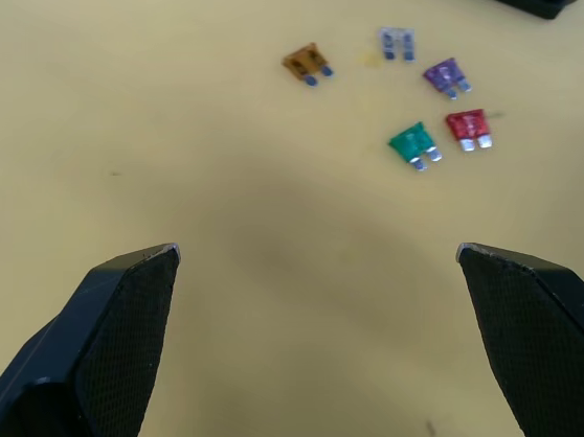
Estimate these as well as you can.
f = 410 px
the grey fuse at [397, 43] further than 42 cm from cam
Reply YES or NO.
NO
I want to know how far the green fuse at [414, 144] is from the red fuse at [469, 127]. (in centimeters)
3.0
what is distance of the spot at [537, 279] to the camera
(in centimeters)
7.3
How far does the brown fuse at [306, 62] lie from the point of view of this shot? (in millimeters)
195
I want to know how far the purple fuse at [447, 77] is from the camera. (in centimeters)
20.3
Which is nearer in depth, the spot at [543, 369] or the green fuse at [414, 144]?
spot at [543, 369]
